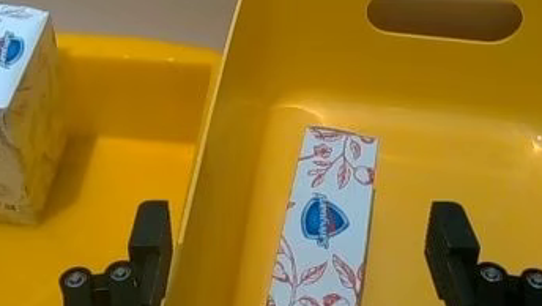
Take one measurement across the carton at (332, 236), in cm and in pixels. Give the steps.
Physical size ≈ 3.5 cm
Opposite edges: (282, 228), (367, 243)
Apparent size = √((367 - 282)² + (243 - 228)²) = 86 px
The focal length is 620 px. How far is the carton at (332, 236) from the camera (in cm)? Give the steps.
Distance from the camera = focal length × physical size / apparent size = 620 × 3.5 / 86 = 25.2 cm
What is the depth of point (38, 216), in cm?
32.2
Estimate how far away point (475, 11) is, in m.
0.334
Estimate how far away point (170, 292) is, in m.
0.175
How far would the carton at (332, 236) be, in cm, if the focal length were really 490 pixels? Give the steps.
Distance from the camera = focal length × physical size / apparent size = 490 × 3.5 / 86 = 19.9 cm
